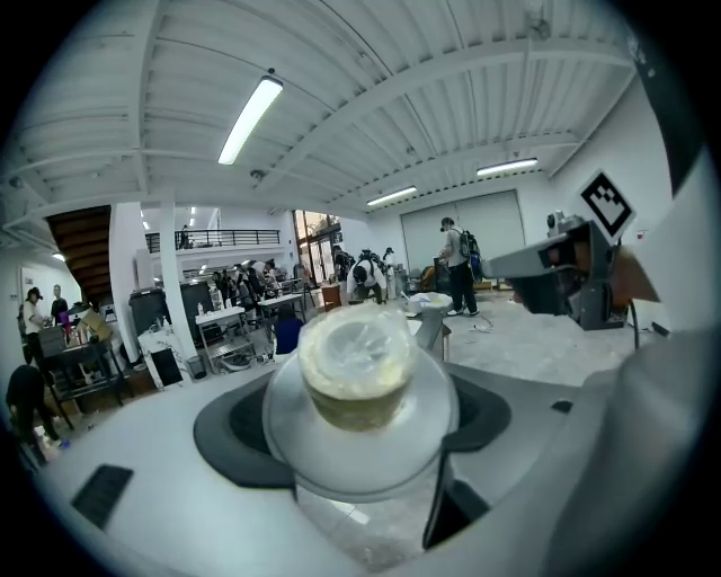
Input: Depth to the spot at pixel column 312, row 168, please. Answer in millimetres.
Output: 2464 millimetres
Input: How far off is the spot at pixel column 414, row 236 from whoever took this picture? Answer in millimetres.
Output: 4927 millimetres
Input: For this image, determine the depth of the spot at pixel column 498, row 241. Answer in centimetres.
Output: 369.2 centimetres
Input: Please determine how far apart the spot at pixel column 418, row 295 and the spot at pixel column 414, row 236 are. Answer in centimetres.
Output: 228.8 centimetres
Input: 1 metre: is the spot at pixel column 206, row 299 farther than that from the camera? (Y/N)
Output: Y
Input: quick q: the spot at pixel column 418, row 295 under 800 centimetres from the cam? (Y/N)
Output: Y
